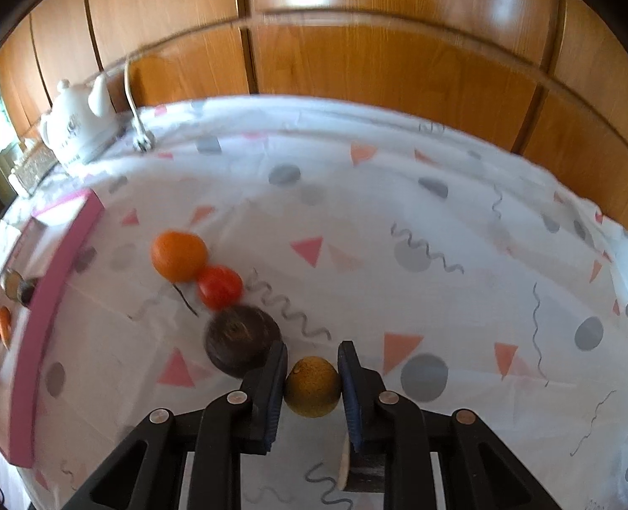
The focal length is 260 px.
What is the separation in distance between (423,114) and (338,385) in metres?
0.329

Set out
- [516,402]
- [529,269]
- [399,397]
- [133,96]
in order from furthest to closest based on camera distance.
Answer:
[133,96] > [529,269] > [516,402] > [399,397]

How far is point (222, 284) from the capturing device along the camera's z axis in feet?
0.483

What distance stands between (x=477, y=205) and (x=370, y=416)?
0.688 ft

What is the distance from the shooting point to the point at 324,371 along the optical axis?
97mm

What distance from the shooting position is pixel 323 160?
23.1 centimetres

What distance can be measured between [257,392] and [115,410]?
12.9 centimetres

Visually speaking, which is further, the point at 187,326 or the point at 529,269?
the point at 529,269

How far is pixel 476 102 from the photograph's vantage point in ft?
0.770

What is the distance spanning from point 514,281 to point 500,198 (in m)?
0.079

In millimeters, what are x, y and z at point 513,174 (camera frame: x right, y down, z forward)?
(257, -112, 249)

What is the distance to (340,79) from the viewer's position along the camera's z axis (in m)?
0.280

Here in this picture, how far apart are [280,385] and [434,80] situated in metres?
0.345

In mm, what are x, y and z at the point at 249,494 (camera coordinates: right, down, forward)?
(-34, 125, 88)

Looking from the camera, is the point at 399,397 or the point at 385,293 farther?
the point at 385,293

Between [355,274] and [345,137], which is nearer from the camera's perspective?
[355,274]

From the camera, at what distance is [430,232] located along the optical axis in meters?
0.197

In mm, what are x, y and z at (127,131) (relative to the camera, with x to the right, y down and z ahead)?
(-365, -256, 370)

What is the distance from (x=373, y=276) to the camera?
0.175m

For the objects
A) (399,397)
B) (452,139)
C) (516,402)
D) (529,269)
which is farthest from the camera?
(452,139)

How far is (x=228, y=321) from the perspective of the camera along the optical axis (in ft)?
0.436

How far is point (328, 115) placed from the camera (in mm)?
286

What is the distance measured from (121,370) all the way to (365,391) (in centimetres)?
15.9
